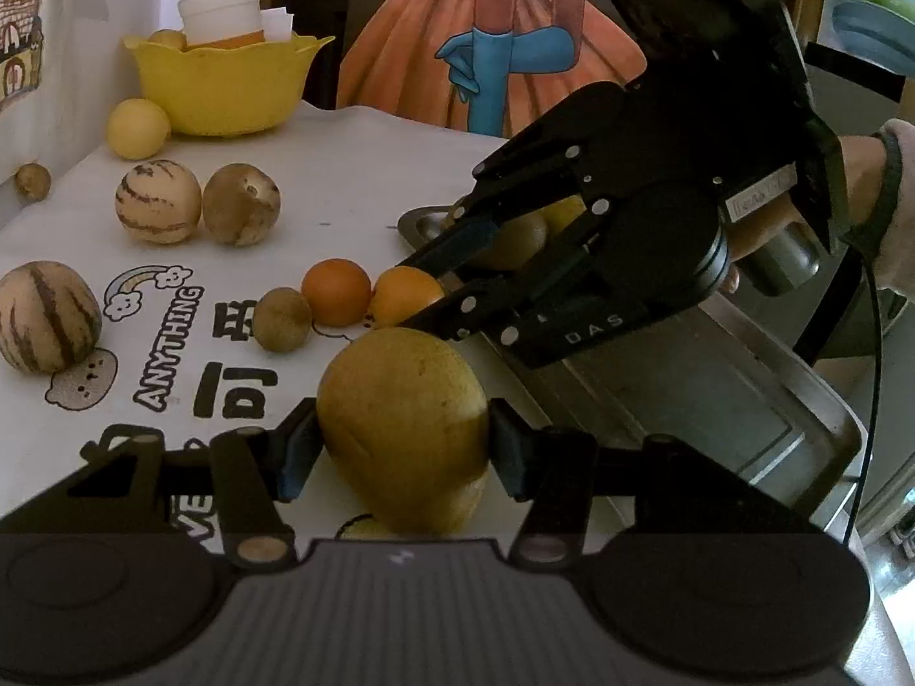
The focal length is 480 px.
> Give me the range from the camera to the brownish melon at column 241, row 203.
25.6 centimeters
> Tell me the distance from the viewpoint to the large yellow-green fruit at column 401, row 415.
12.9 centimeters
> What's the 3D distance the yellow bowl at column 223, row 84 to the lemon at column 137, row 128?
8.5 centimeters
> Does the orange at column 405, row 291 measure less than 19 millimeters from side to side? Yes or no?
no
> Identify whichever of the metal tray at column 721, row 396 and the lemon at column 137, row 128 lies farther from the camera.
the lemon
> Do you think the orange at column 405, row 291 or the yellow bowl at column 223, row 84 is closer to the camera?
the orange
